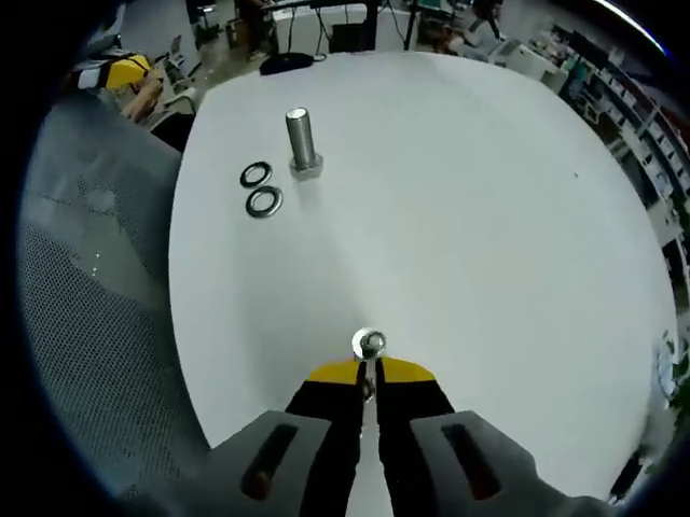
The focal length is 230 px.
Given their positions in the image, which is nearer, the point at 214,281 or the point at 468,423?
the point at 468,423

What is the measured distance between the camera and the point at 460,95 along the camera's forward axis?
30.5 centimetres

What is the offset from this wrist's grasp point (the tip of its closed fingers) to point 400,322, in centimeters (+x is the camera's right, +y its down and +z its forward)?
(1.7, -0.9, 3.0)

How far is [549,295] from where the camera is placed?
0.552 feet

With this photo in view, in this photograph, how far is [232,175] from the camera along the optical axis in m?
0.21

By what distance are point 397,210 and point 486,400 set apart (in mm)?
178

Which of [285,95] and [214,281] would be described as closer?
[214,281]

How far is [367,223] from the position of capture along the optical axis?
188 millimetres

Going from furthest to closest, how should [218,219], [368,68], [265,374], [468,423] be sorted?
[368,68], [218,219], [265,374], [468,423]

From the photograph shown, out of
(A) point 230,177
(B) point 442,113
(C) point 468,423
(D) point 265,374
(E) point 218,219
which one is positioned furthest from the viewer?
(B) point 442,113

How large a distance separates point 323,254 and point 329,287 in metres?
0.03

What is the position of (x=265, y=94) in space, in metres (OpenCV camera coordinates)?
(-0.158, -0.273, 0.283)

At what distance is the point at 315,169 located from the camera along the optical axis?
0.651 feet

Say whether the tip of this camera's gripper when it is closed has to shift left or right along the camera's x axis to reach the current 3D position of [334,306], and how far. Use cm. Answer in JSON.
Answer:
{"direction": "left", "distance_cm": 3.0}

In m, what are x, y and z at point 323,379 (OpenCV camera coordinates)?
(-0.016, 0.052, 0.087)

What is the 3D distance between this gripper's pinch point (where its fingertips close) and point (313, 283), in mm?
71

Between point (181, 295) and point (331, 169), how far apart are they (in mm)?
186

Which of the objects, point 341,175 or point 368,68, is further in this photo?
point 368,68

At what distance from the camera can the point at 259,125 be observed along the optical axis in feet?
0.80

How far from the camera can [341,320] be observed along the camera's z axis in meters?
0.16

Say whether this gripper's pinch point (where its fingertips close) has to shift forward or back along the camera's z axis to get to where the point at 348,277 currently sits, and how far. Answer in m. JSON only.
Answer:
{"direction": "forward", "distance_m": 0.042}

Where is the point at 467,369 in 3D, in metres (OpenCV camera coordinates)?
(0.081, 0.084, 0.144)

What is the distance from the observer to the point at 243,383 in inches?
5.26

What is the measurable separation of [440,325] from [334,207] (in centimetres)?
12.9

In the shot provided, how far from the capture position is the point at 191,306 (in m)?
0.15

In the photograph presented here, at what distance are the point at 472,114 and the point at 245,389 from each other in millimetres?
442

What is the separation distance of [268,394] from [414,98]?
0.40 meters
